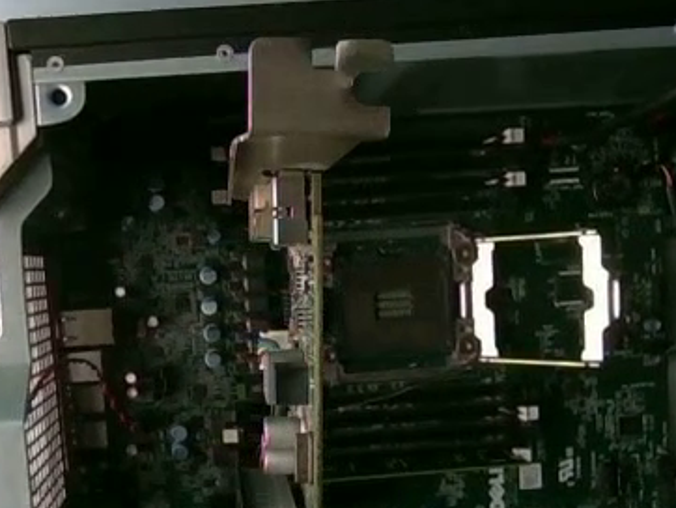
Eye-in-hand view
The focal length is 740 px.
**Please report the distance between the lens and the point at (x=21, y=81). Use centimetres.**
Roughly 21.1 centimetres

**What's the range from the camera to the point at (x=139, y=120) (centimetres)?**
Roughly 35.6 centimetres

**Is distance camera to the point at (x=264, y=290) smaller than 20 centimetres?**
No

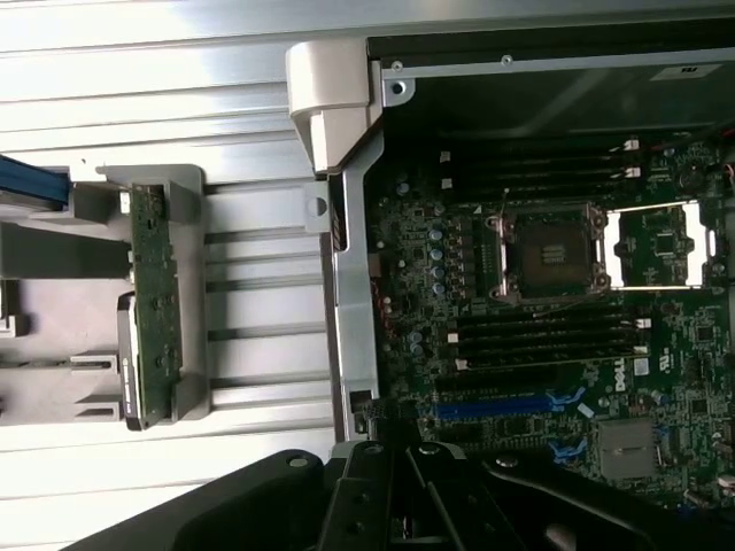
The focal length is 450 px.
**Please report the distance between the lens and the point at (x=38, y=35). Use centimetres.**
Roughly 36.4 centimetres

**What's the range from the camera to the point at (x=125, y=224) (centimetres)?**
Roughly 36.2 centimetres

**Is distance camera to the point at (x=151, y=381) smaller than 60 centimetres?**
Yes

